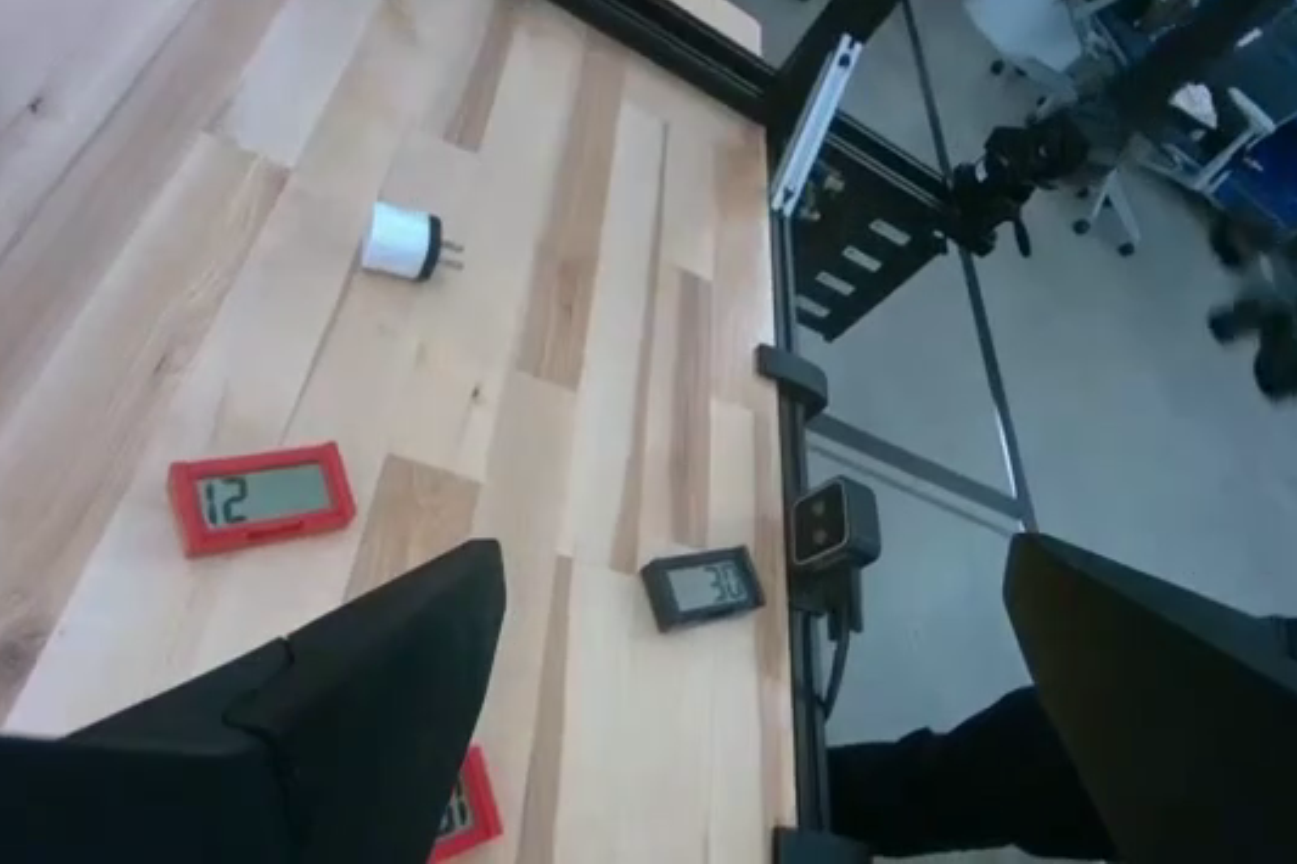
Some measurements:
Where along the depth axis is the red clock @ (254, 500), counting from the camera? Measure in cm. Leave out the unit. -> 31.7
Set the gripper width for the red clock @ (254, 500): how wide is it? Measure in cm. Leave out the unit. -> 3.7
